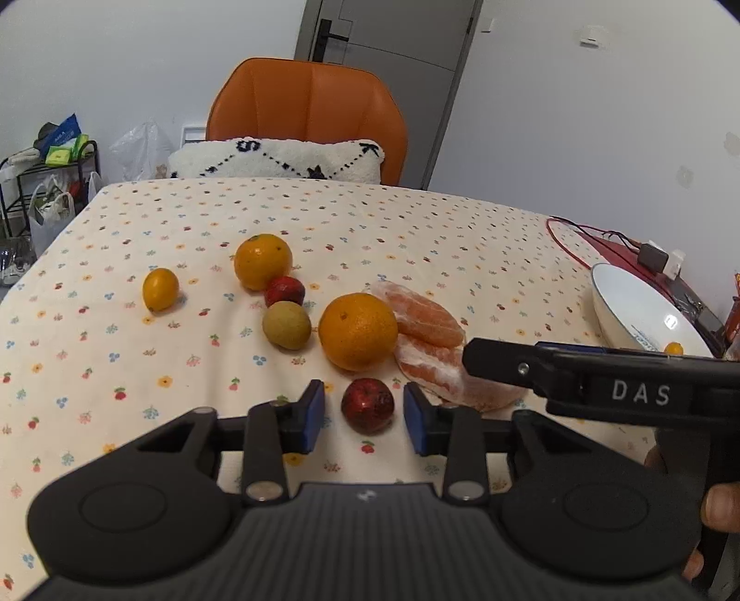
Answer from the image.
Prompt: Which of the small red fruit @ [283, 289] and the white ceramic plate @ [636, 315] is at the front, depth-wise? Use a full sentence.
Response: The small red fruit @ [283, 289] and the white ceramic plate @ [636, 315] differ in depth, and the closer of them is the small red fruit.

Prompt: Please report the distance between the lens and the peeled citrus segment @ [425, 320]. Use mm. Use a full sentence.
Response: The peeled citrus segment @ [425, 320] has a depth from the camera of 193 millimeters.

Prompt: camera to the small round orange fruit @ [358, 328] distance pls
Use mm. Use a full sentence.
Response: From where the picture was taken, the small round orange fruit @ [358, 328] is about 171 millimeters away.

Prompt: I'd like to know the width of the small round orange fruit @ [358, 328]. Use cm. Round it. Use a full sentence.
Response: Side to side, the width of the small round orange fruit @ [358, 328] is about 4 centimeters.

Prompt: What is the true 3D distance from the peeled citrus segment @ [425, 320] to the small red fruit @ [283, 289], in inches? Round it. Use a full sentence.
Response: Measured point to point, the peeled citrus segment @ [425, 320] and the small red fruit @ [283, 289] are 3 inches apart.

